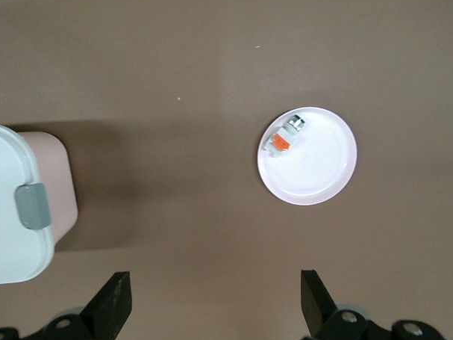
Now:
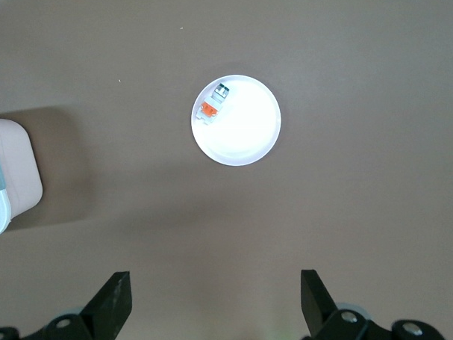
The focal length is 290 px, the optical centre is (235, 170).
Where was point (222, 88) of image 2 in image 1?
[298, 120]
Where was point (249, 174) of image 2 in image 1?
[312, 214]
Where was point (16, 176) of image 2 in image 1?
[56, 203]
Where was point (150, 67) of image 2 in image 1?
[217, 87]
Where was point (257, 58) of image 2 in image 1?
[338, 90]
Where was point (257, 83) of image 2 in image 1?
[336, 118]
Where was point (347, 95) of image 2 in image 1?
[429, 139]
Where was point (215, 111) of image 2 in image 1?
[287, 145]
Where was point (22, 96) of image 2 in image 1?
[63, 105]
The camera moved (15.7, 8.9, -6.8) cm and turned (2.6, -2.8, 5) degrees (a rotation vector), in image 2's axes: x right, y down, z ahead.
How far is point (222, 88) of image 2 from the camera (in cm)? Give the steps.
Match in image 1: (298, 120)
Lens distortion: small
Corrected for the turn = (298, 120) rotated by (-2.6, 2.8, -5) degrees = (308, 127)
Disparity in x = 308 - 222 = 86 px
Pixels from centre = 308 - 235 = 73 px
Depth = (focal length * move right - pixels from centre * move ahead) / disparity = (290 * 15.7 - 73 * (-6.8)) / 86 = (4553 - (-496.4)) / 86 = 5049.4 / 86 = 58.7 cm
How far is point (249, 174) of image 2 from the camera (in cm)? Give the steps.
Match in image 1: (312, 214)
Lens distortion: small
Corrected for the turn = (312, 214) rotated by (-2.6, 2.8, -5) degrees = (332, 221)
Disparity in x = 332 - 249 = 83 px
Pixels from centre = 332 - 235 = 97 px
Depth = (focal length * move right - pixels from centre * move ahead) / disparity = (290 * 15.7 - 97 * (-6.8)) / 83 = (4553 - (-659.6)) / 83 = 5212.6 / 83 = 62.8 cm
